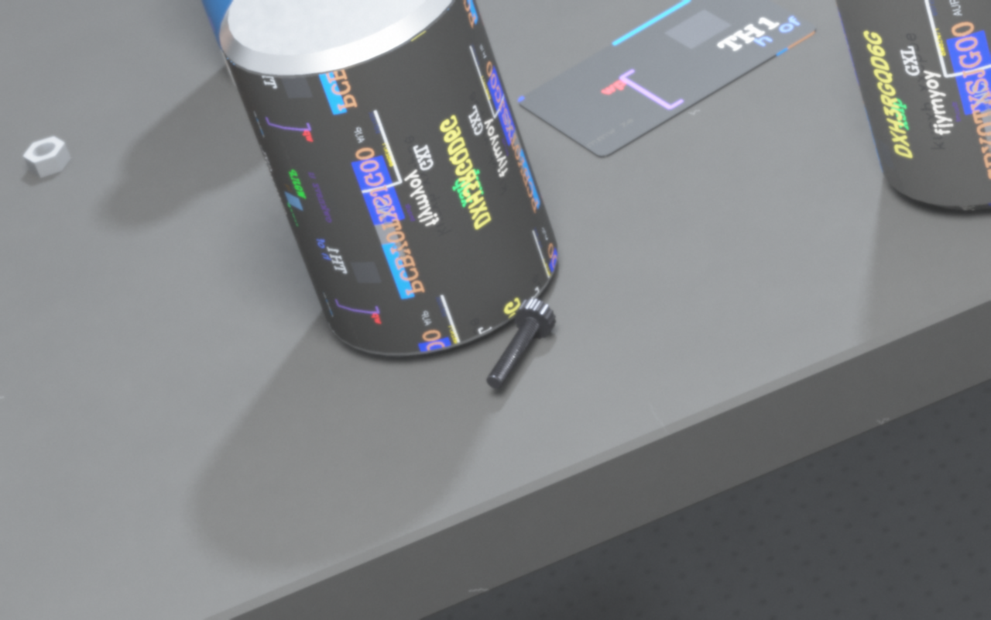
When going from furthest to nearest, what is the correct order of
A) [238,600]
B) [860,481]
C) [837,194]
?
[860,481] > [837,194] > [238,600]

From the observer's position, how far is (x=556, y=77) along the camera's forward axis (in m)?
1.218

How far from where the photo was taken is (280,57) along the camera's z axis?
1056 millimetres

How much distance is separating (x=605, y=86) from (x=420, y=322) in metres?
0.141

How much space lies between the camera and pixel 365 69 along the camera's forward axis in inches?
41.37

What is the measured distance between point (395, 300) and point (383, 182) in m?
0.042

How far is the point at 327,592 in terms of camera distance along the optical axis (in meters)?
1.046

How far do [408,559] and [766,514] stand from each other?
149.5 cm

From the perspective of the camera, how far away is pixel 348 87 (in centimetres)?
105.3

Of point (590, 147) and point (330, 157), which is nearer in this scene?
point (330, 157)

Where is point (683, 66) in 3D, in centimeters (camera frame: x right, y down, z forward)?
(6.0, -7.8, 120.1)

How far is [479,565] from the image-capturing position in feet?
3.467

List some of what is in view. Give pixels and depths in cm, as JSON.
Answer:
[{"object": "can", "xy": [394, 166], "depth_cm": 106.9}, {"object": "bolt", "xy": [529, 328], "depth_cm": 109.6}]

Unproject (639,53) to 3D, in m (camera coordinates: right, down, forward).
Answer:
(0.047, -0.084, 1.215)

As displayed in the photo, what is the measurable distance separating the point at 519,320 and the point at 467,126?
0.209 ft

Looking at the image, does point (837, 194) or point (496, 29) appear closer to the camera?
point (837, 194)

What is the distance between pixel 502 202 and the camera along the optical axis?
1094 millimetres

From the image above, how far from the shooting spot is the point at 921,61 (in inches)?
41.68
